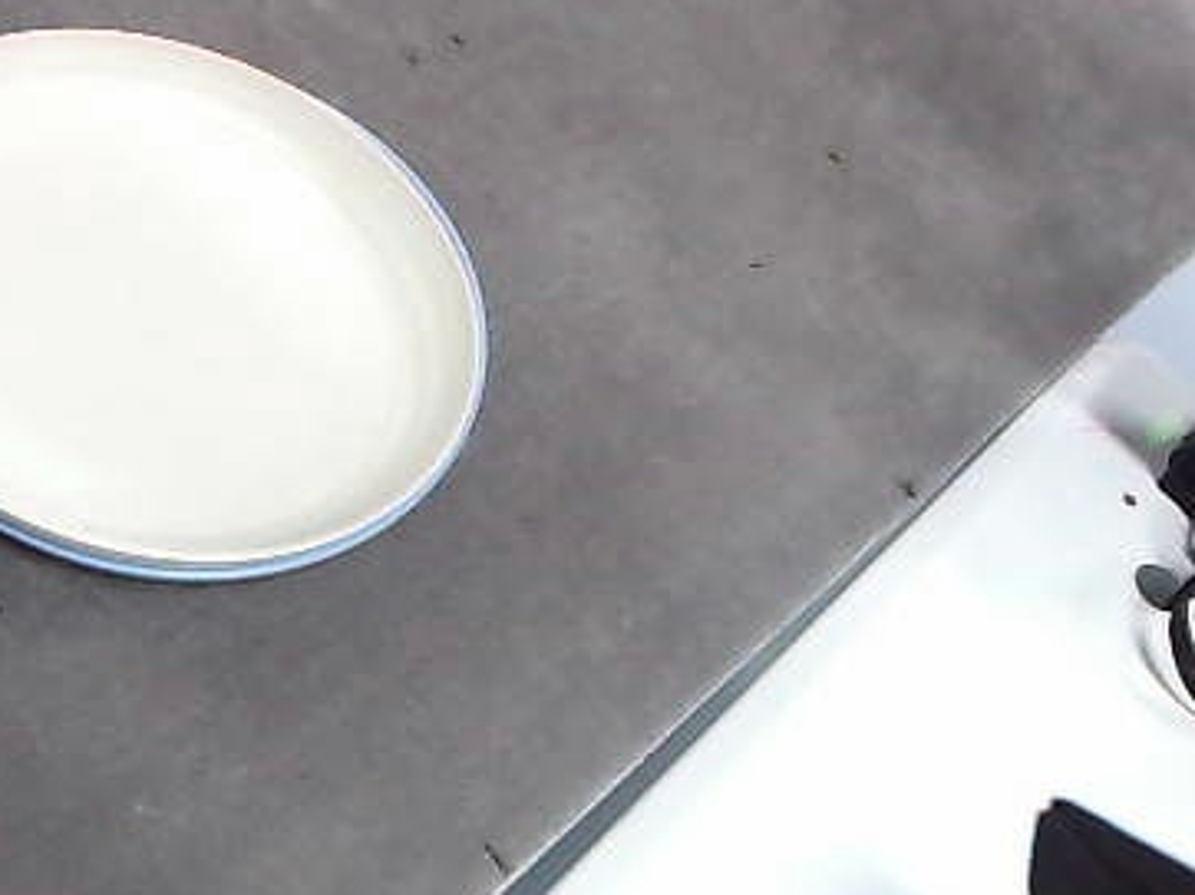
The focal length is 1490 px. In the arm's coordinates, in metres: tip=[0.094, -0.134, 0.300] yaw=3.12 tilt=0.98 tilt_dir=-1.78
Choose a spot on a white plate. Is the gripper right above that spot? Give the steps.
White plate: at (199, 563)
Where the gripper would land: below the picture
Offset right in the picture ≈ -0.015 m
Offset up in the picture ≈ 0.182 m
Picture right, in the arm's axes = (cos(yaw), sin(yaw)) = (cos(3.12), sin(3.12)) = (-1.000, 0.022)
Picture up, in the arm's axes = (-sin(yaw), cos(yaw)) = (-0.022, -1.000)
Move = offset right × picture right + offset up × picture up = -0.015 × (-1.000, 0.022) + 0.182 × (-0.022, -1.000) = (0.011, -0.182) m
Goal = tip + move = (0.094, -0.134) + (0.011, -0.182) = (0.105, -0.316) m
Length of the move = √(0.011² + (-0.182)²) = 0.182 m
Lined up (within 0.02 m)? 0.182 ≥ 0.02, so no
